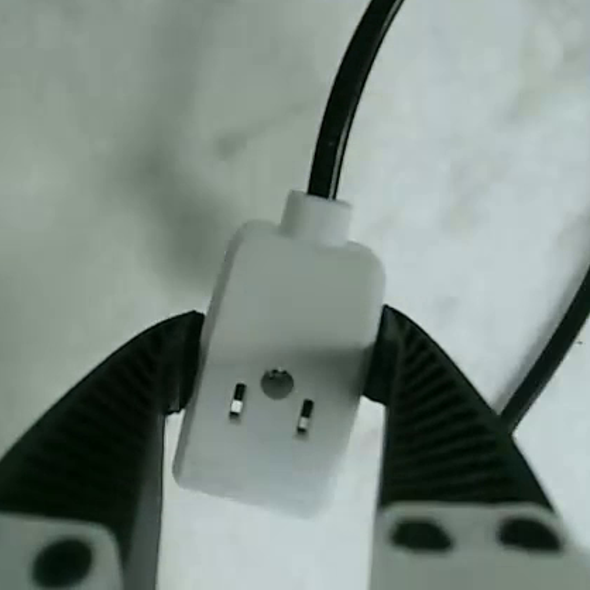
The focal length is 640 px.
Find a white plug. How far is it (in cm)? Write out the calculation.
Position in the image: (295, 306)
Edges: (247, 501), (322, 200)
Span in pixels = sqrt((322 - 247)^2 + (501 - 200)^2) = 310 px
Physical span ≈ 5.7 cm
Distance from the camera = focal length * physical span / span in pixels = 640 * 5.7 / 310 = 11.8 cm
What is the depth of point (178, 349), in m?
0.117
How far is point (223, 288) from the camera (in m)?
0.120
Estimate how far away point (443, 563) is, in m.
0.071
